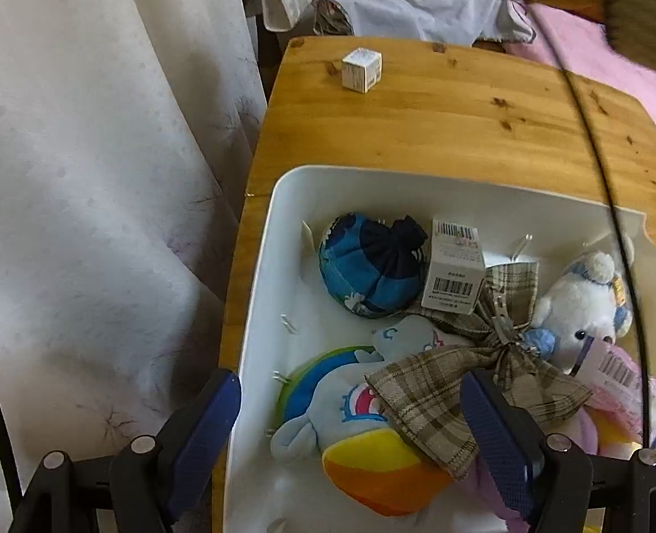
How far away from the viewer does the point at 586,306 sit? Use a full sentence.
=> The point at 586,306 is at a depth of 19.0cm.
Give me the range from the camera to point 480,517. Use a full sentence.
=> From where the picture was taken, point 480,517 is about 15.8cm away.
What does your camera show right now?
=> It shows my gripper over a white bin of plush toys, cloth pouches and a small carton, set on a wooden table beside a pale curtain.
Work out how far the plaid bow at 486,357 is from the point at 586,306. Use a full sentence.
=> distance from the plaid bow at 486,357 to the point at 586,306 is roughly 9.5cm
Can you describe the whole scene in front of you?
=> I'm looking down at a white plastic bin on a wooden table, with my two dark gripper fingers at the bottom of the view. Inside are a blue pouch, a brown checked fabric item, a small barcoded box and several soft toys, including a white one that looks like a bear. A small white box sits on the table behind the bin, and a pale curtain hangs to the left.
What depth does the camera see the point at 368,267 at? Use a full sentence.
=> From the lens, the point at 368,267 is about 21.8cm away.
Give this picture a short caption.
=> Soft toys and pouches in a white bin
